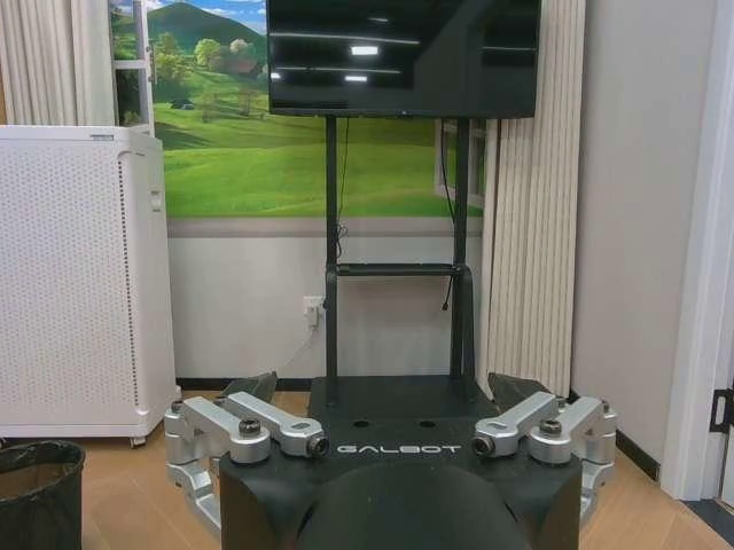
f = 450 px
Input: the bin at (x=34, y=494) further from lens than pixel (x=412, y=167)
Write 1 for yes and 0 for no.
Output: 0
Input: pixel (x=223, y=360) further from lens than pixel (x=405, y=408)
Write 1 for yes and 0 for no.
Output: 1
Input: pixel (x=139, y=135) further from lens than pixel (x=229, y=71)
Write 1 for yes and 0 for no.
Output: 0
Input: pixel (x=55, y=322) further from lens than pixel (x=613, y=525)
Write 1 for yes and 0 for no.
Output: 1
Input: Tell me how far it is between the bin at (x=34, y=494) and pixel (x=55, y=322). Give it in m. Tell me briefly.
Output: About 0.69 meters apart.
